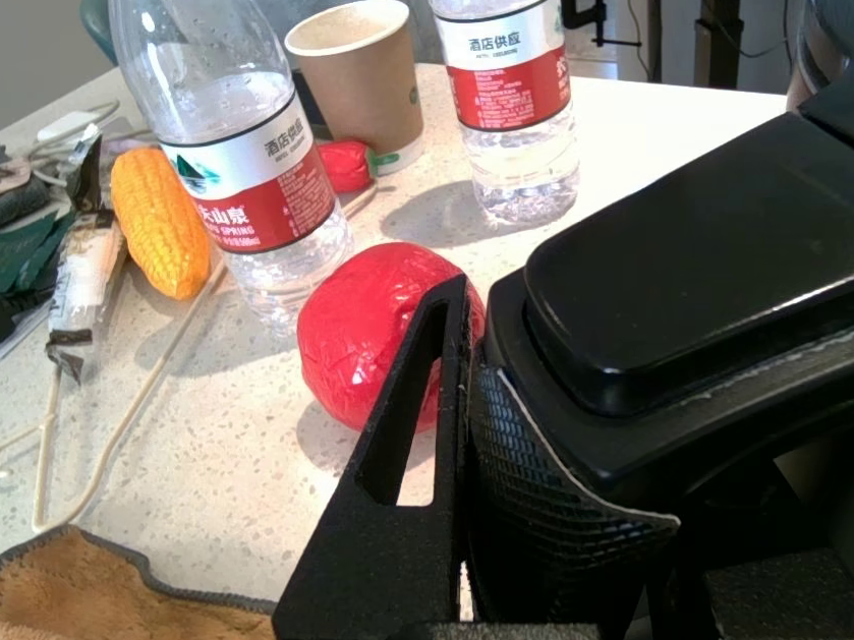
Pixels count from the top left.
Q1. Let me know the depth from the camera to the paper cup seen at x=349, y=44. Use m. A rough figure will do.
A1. 0.43 metres

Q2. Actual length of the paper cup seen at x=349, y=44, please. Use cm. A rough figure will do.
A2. 11 centimetres

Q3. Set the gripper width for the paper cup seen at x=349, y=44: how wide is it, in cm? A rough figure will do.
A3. 7 centimetres

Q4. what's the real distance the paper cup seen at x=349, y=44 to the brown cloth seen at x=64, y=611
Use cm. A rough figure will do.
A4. 36 centimetres

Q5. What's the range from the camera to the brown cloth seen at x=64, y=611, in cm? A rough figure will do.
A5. 23 centimetres

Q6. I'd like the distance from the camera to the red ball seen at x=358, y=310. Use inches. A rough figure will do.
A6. 10 inches

